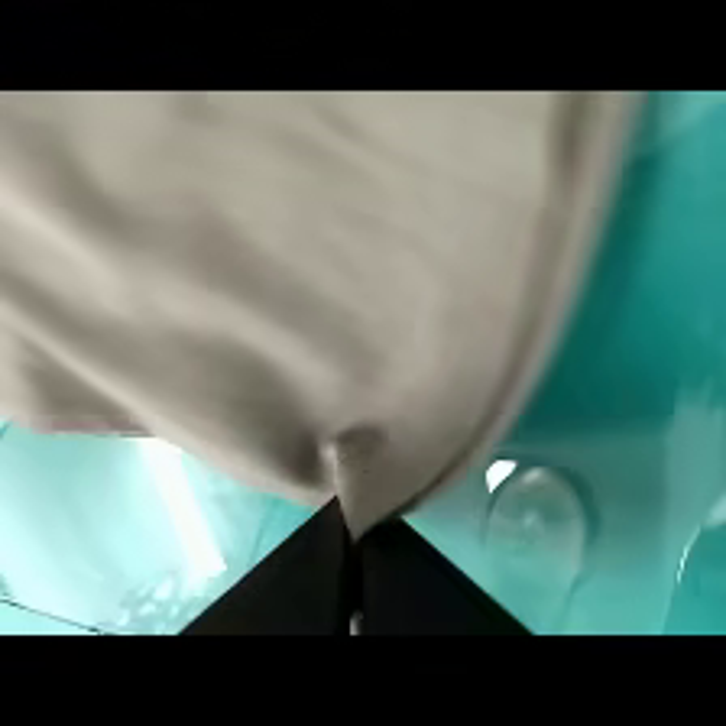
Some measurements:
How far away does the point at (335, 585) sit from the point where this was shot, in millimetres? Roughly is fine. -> 119 mm.
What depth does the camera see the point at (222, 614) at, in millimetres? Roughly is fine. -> 108 mm.
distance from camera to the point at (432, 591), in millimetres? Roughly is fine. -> 116 mm.
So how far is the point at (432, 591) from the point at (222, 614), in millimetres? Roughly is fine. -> 33 mm.
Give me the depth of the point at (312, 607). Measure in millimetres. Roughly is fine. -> 112 mm.
